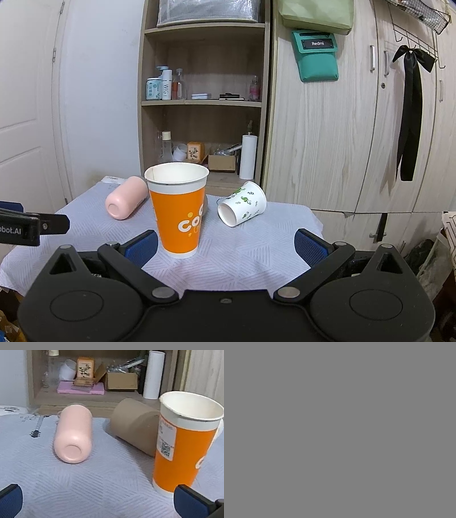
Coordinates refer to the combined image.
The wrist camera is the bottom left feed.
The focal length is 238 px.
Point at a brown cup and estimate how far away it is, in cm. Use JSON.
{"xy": [135, 427], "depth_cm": 39.1}
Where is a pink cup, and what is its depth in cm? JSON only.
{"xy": [74, 434], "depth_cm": 35.6}
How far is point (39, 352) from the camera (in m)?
0.80
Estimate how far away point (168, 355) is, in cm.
76.4
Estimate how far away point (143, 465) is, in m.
0.39
